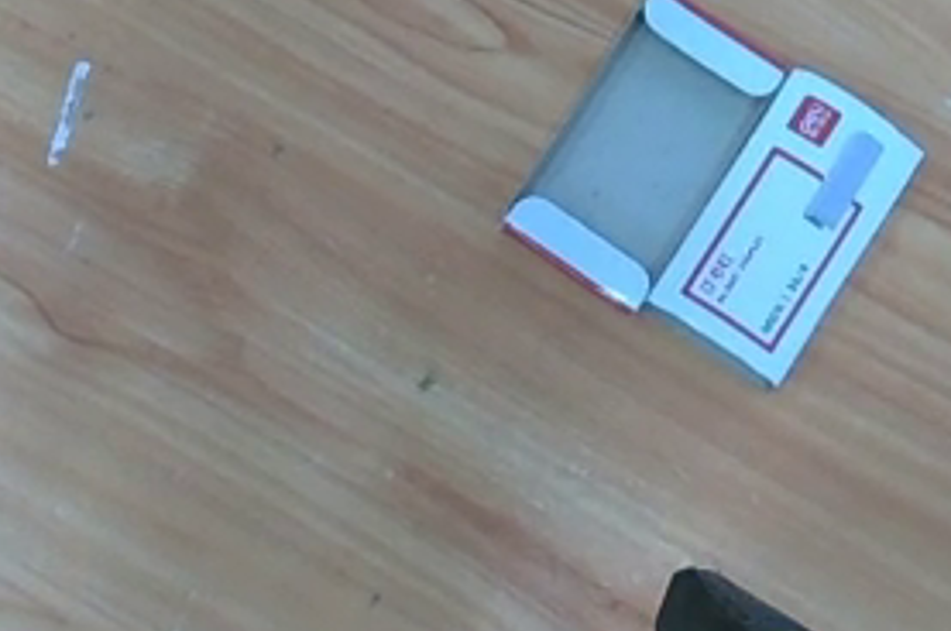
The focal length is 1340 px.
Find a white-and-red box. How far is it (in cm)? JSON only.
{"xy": [719, 186], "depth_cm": 32.1}
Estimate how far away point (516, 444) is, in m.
0.327
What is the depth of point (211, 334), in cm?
32.2
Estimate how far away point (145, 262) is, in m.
0.321
